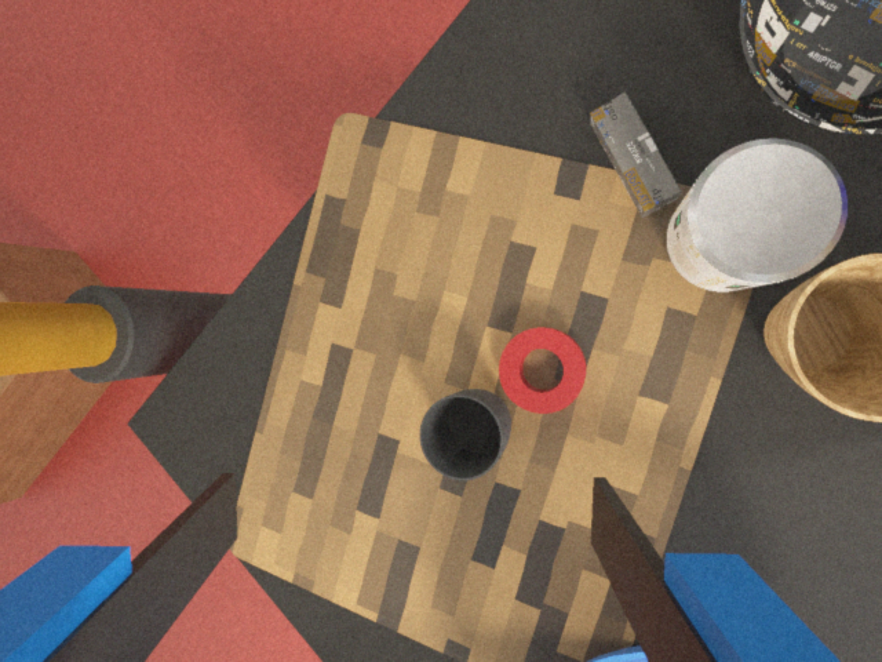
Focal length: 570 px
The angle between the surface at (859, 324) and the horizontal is 79°.
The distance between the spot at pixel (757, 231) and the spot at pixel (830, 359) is 147 mm.
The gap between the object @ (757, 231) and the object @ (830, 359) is 5 mm.
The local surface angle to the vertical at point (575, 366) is 89°.
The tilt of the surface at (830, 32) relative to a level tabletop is 0°.
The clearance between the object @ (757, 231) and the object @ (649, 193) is 4 mm.
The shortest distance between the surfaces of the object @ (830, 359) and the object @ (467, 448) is 169 mm.
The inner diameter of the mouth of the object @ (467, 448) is 55 mm.
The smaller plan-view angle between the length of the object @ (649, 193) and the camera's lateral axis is 63°.
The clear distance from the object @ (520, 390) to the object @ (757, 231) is 86 mm.
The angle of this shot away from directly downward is 16°.
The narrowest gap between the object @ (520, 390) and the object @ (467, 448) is 7 mm.
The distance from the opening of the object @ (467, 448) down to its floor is 59 mm.
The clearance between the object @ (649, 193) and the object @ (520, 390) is 99 mm.
